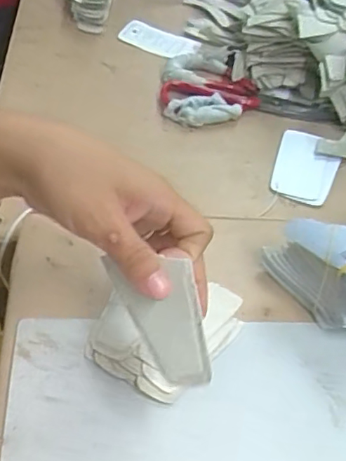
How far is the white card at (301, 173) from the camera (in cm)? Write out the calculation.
Endpoints: (316, 135), (293, 201)
Real size ~ 7.6 cm
Size in pixels = sqrt((316 - 293)**2 + (201 - 135)**2) = 70 px
Focal length ~ 550 px
Depth = focal length * real size / size in pixels = 550 * 7.6 / 70 = 59.7 cm
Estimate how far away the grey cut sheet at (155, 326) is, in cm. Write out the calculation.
Endpoints: (160, 256), (184, 387)
Real size ~ 7.8 cm
Size in pixels = sqrt((184 - 160)**2 + (387 - 256)**2) = 133 px
Depth = focal length * real size / size in pixels = 550 * 7.8 / 133 = 32.3 cm
